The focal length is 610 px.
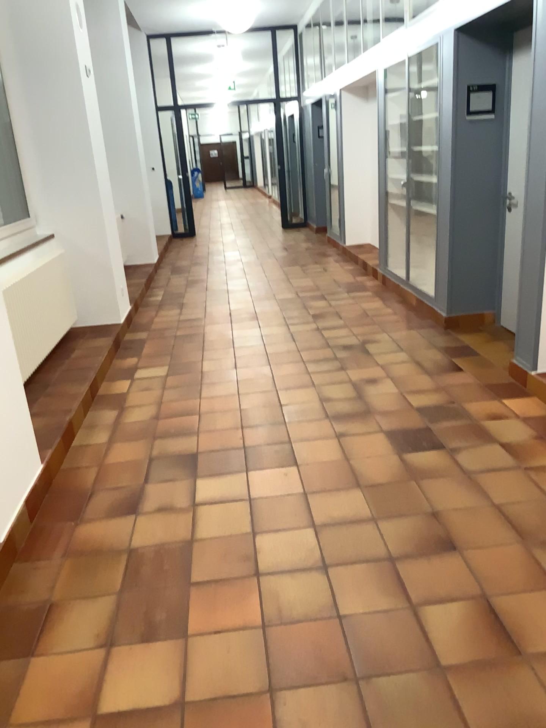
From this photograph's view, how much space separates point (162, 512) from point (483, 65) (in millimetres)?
3789

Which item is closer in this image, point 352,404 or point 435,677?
point 435,677

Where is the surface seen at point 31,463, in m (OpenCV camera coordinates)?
(-1.07, 0.48, 2.69)

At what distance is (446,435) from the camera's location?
10.3 ft

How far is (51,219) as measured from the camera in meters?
4.81

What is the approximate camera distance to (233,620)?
2012 millimetres

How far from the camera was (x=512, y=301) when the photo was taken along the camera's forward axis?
4508 millimetres

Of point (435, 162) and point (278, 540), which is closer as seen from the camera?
point (278, 540)

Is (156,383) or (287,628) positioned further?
(156,383)

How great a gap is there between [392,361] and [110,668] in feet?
9.49

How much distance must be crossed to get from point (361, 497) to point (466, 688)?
101 cm

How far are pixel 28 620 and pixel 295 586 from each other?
0.93 m

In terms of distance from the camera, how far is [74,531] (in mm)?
2555

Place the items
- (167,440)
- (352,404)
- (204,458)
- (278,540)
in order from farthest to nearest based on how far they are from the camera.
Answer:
(352,404) → (167,440) → (204,458) → (278,540)

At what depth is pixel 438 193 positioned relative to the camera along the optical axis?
476cm

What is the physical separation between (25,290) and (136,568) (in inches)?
89.6

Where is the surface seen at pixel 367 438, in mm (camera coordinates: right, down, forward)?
(498, 430, 3180)

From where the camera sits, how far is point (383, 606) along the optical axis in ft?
6.60

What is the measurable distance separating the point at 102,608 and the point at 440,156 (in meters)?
3.97

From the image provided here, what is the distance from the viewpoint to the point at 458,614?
195cm

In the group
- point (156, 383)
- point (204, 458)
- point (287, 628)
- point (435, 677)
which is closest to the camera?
point (435, 677)

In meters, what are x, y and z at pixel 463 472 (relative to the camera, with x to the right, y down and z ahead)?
(0.88, 0.53, 2.77)

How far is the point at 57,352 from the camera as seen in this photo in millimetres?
4469
